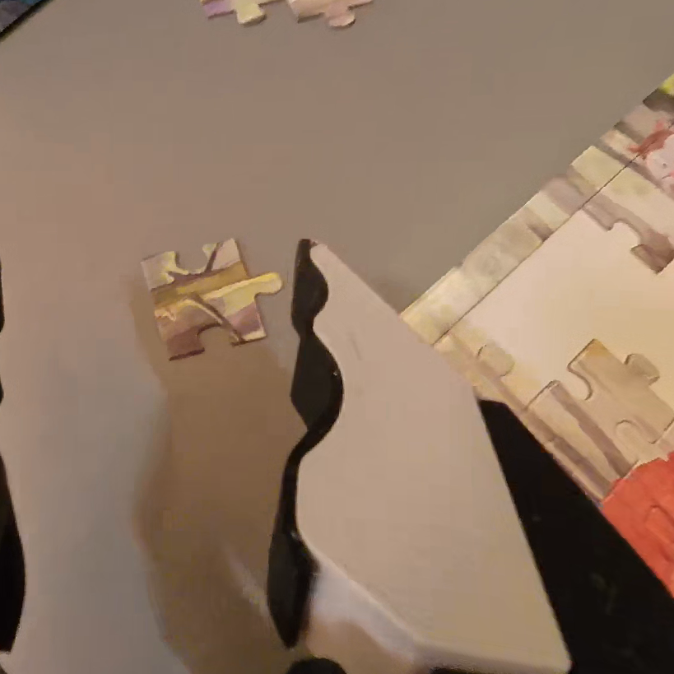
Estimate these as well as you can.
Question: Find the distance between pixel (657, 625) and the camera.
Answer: 7.7 centimeters

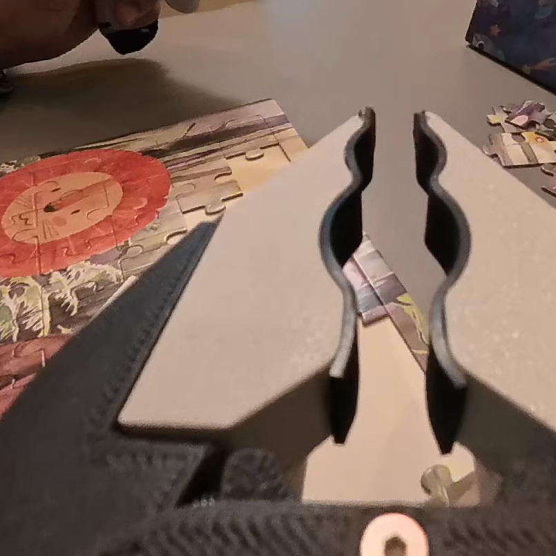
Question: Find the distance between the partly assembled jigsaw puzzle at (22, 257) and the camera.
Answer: 28.6 centimeters

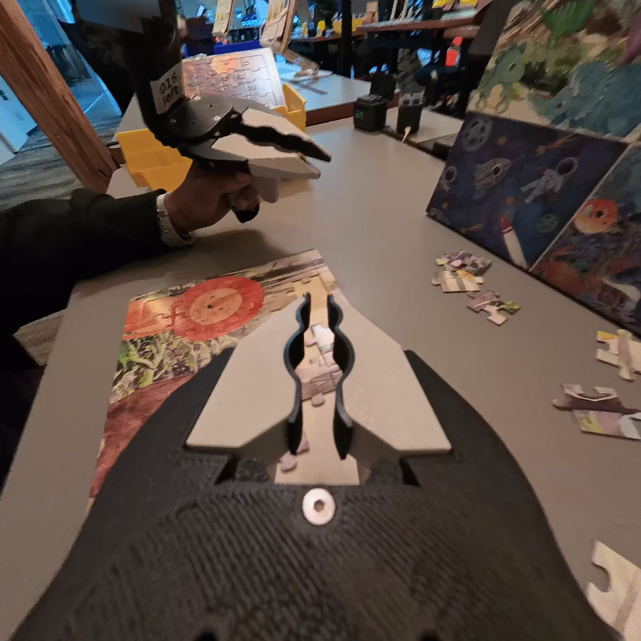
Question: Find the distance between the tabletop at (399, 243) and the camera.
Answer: 32.5 centimeters

